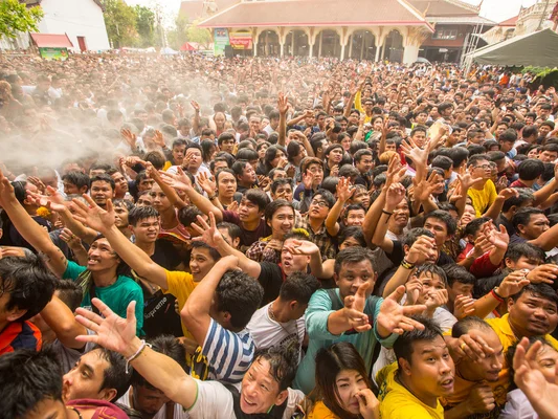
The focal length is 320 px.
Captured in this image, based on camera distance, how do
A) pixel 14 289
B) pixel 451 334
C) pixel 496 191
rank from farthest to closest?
pixel 496 191 > pixel 451 334 > pixel 14 289

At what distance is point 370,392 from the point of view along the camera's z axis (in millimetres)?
1576

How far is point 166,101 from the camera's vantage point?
1013 centimetres

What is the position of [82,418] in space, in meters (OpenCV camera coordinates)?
(-0.77, 0.82, 1.27)

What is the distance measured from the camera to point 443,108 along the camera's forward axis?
9.00 meters

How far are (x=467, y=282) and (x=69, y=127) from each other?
787 centimetres

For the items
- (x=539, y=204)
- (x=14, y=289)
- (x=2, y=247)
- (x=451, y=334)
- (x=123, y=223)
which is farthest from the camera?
(x=539, y=204)

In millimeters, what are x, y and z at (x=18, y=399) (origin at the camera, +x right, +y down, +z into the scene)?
(-867, 632, 1077)

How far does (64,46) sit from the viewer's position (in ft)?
84.7

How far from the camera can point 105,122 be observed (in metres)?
7.91

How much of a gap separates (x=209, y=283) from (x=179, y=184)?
4.77 ft

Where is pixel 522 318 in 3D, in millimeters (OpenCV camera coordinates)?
(1547, 694, 1985)

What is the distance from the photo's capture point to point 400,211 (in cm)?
321

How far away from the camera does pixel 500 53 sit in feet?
38.2

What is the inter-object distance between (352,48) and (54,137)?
34399mm

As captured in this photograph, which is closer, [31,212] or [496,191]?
[31,212]

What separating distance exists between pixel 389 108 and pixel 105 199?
1020 centimetres

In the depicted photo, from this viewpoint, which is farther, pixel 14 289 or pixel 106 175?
pixel 106 175

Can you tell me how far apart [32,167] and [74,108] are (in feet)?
15.4

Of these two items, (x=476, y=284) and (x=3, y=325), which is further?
(x=476, y=284)

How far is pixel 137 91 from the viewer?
1130 centimetres

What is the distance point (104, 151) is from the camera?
5.50 m

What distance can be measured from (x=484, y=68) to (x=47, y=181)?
2862 centimetres
